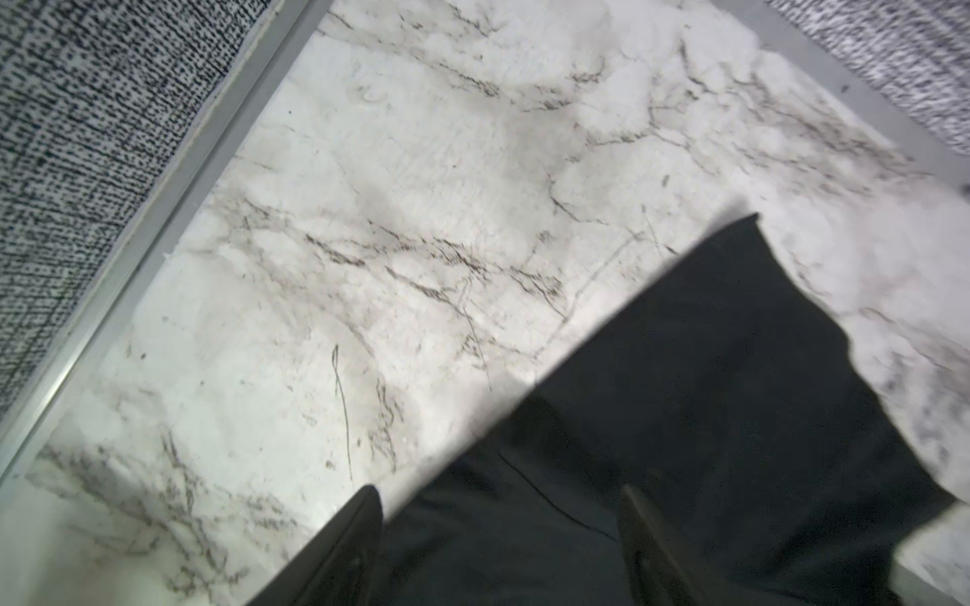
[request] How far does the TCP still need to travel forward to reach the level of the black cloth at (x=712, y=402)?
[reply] About 6.8 cm.
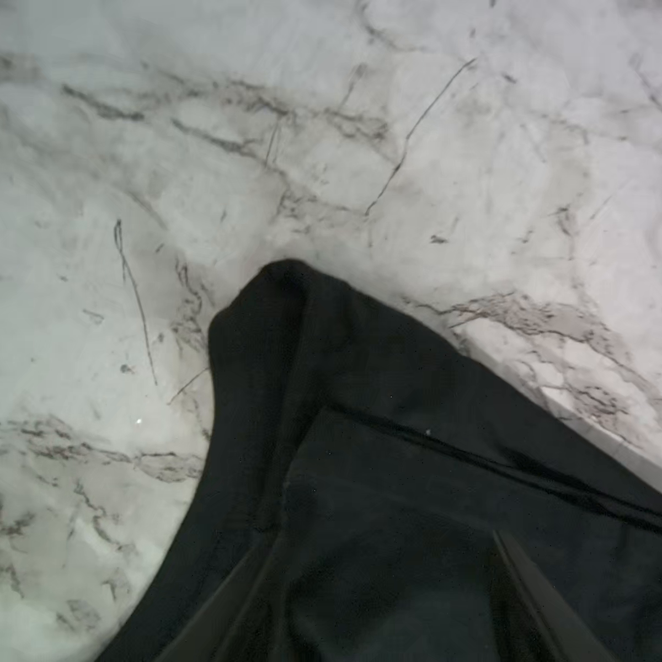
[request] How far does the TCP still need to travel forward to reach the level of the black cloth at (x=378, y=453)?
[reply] About 5.2 cm.
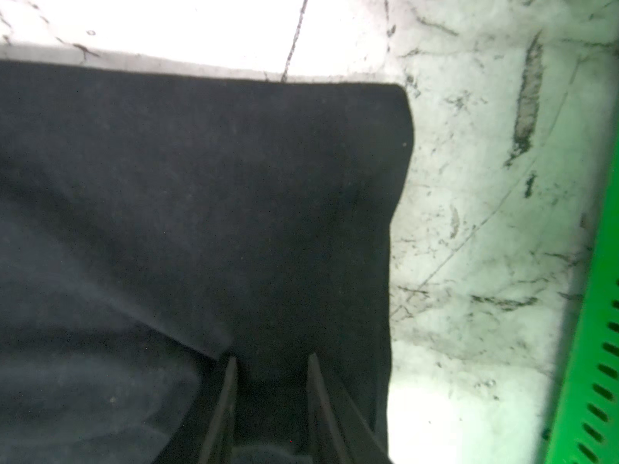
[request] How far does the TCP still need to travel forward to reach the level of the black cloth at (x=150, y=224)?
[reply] About 1.6 cm.
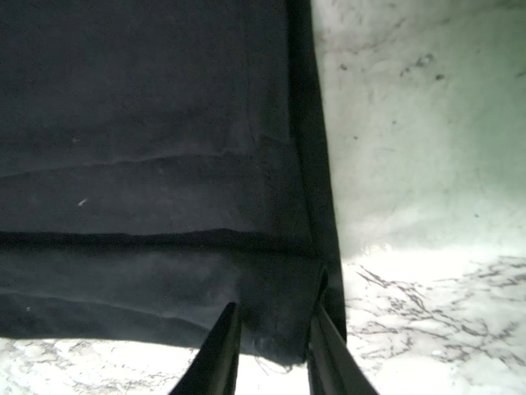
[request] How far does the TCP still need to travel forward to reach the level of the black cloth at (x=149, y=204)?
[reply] About 2.3 cm.
